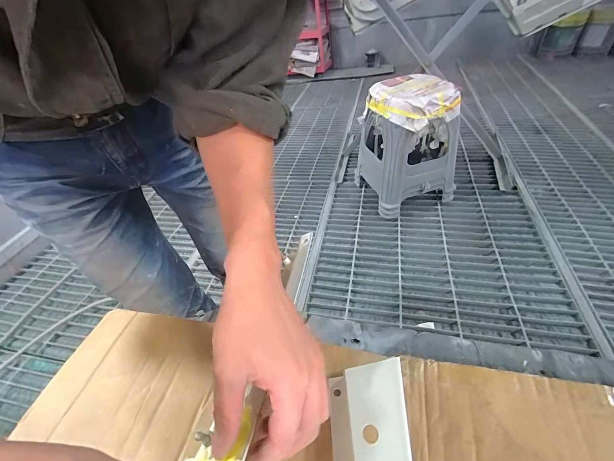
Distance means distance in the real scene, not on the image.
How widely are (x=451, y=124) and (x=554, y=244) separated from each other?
0.631 m

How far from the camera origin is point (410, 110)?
1.072 metres

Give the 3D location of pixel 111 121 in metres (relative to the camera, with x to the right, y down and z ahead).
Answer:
(-0.261, -0.145, 0.382)

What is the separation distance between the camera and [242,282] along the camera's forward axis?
209 mm

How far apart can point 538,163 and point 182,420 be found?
187.9cm

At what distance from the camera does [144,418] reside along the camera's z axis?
26.9 centimetres

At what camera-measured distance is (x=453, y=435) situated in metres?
0.240

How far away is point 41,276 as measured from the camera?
1355mm

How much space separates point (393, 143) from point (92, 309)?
140.5 cm

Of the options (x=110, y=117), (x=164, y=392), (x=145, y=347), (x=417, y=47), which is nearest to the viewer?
(x=164, y=392)

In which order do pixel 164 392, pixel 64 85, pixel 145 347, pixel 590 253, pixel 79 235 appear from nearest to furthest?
pixel 64 85 < pixel 164 392 < pixel 145 347 < pixel 79 235 < pixel 590 253

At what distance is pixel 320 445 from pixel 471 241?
1224mm

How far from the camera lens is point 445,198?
1.410 metres

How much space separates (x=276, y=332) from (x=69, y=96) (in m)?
0.237

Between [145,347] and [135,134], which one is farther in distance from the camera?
[135,134]

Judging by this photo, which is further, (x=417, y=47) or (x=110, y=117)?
(x=417, y=47)

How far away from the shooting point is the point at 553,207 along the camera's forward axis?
1.283 m

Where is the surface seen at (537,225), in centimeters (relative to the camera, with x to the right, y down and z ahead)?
(96.9, -2.1, 120.0)

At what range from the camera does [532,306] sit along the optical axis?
0.972m

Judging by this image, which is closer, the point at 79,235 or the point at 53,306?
the point at 79,235

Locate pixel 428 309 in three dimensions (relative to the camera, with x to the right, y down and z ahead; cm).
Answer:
(42.8, 28.1, 101.1)

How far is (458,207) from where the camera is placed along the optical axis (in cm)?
142.0

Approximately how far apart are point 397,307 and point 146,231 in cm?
83.8
